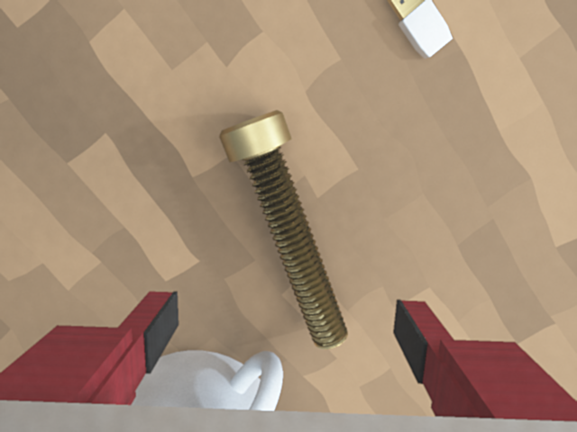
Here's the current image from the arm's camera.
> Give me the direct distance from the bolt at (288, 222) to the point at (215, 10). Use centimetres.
approx. 10.4 centimetres
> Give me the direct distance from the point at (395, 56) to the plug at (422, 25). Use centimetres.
approx. 1.7 centimetres
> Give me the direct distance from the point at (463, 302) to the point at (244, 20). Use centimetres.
approx. 19.0 centimetres
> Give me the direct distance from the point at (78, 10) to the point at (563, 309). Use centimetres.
approx. 29.8 centimetres
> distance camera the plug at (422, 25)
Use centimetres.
approx. 16.9 centimetres
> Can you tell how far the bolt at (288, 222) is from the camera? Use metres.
approx. 0.176 metres
